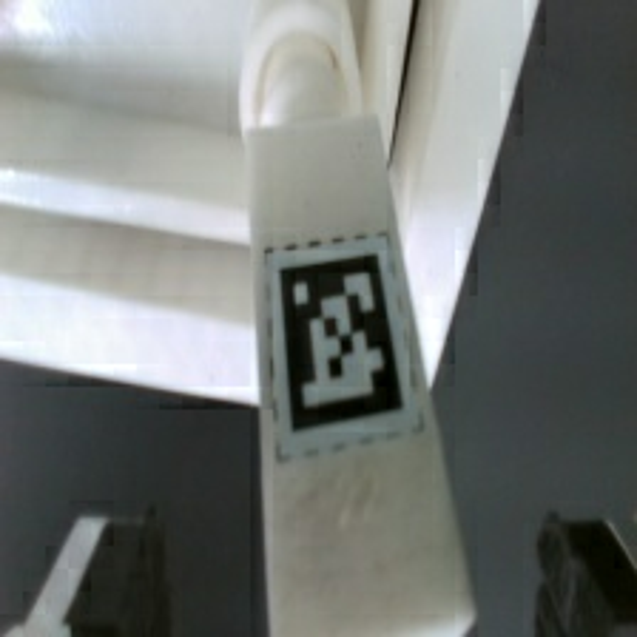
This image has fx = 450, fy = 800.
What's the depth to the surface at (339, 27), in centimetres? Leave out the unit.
11.9
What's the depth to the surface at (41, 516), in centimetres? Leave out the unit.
21.5
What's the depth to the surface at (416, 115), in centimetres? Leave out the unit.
12.4
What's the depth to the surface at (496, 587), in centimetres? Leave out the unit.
25.6
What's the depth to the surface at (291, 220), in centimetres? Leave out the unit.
9.1
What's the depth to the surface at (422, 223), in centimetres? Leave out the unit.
13.4
